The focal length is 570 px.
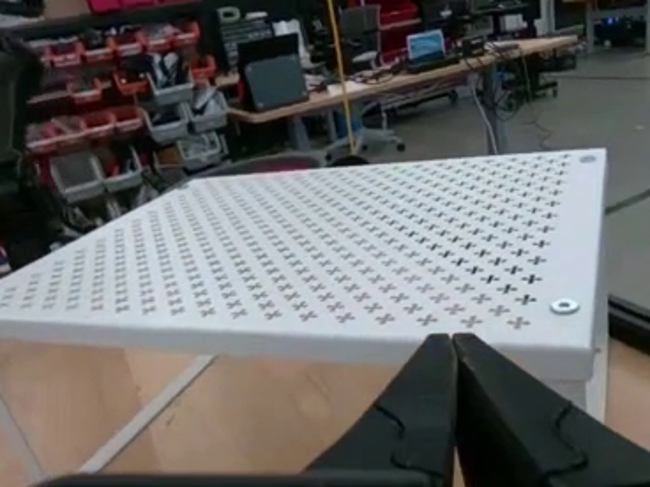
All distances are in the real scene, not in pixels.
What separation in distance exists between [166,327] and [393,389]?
0.180 m

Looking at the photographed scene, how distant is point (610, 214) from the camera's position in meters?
2.573

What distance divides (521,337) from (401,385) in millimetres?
108

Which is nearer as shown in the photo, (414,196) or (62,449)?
(414,196)

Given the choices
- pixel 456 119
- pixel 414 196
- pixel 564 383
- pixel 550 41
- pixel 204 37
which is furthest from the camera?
pixel 456 119

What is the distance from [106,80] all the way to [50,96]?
20.2cm

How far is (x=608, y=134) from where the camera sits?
3703 mm

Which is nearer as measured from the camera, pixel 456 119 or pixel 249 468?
pixel 249 468

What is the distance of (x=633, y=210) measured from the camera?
255.6cm

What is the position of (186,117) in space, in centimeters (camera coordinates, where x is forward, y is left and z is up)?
(226.4, 52.0, 48.0)

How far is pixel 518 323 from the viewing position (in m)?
0.183

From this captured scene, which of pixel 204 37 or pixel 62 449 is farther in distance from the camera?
pixel 204 37

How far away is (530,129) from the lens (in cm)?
406.6

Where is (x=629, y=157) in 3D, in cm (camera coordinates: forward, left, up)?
(318.5, -179.9, 50.8)

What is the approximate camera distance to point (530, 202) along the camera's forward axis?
28.0cm

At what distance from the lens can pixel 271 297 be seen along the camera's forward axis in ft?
0.804

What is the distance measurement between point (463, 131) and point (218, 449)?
13.608ft

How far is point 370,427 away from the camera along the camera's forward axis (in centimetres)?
6.8

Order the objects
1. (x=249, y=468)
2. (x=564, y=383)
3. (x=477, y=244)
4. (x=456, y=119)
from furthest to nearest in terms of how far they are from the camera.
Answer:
1. (x=456, y=119)
2. (x=249, y=468)
3. (x=477, y=244)
4. (x=564, y=383)

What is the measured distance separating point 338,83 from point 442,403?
2.627 m

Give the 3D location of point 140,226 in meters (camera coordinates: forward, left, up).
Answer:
(0.382, 0.117, 0.010)

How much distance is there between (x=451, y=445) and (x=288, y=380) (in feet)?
1.236

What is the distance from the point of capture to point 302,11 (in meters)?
4.959
